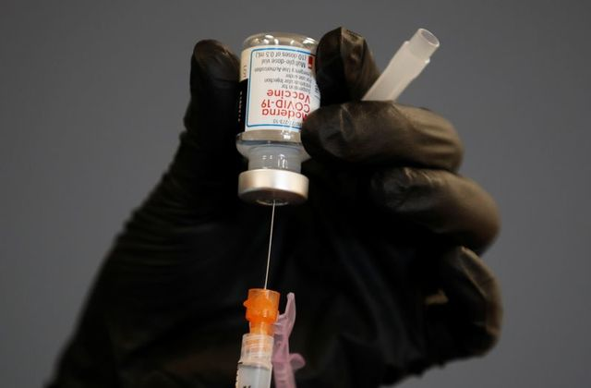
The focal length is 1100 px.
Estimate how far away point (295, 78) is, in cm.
30.7
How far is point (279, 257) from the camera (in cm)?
40.4
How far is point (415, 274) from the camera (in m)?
0.390
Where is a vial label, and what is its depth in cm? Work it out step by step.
Position in the image: (277, 88)
Opposite edges: (263, 128), (290, 46)
Size in pixels = √((290 − 263)² + (128 − 46)²) = 86 px
Actual size ≈ 2.4 cm
Depth = focal length × actual size / size in pixels = 1100 × 2.4 / 86 = 30.7 cm
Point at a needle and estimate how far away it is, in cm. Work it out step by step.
Position in the image: (270, 242)
Opposite edges: (265, 288), (274, 200)
Size in pixels = √((274 − 265)² + (288 − 200)²) = 88 px
Actual size ≈ 2.6 cm
Depth = focal length × actual size / size in pixels = 1100 × 2.6 / 88 = 32.5 cm
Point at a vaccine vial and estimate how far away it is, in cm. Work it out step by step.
Position in the image: (275, 115)
Opposite edges: (270, 204), (281, 32)
Size in pixels = √((281 − 270)² + (204 − 32)²) = 172 px
Actual size ≈ 4.8 cm
Depth = focal length × actual size / size in pixels = 1100 × 4.8 / 172 = 30.7 cm
